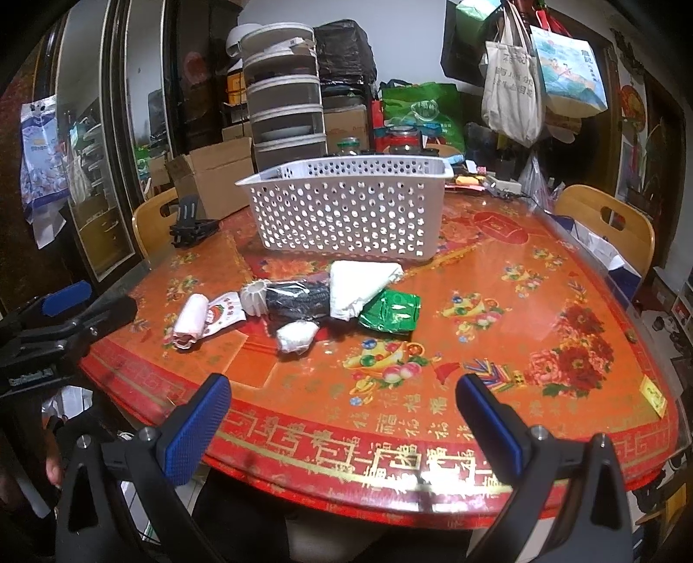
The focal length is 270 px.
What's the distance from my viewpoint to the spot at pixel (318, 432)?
7.0 in, roughly.
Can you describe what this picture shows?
Robot grippers with blue pads reach toward a round table with a red and orange floral covering, which holds a white perforated basket and a cluster of small wrapped items in a cluttered room.
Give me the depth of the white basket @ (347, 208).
Estimated at 12.7 in.
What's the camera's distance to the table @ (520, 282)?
The table @ (520, 282) sits about 11.7 in away.
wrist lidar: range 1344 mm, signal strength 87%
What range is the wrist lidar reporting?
The wrist lidar reports a range of 1344 mm.
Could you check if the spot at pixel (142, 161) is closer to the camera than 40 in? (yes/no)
No.
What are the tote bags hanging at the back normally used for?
Carrying shopping or belongings
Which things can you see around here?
I can see a table, a white basket, small packets, wooden chairs, a cardboard box, stacked drawers and hanging bags.
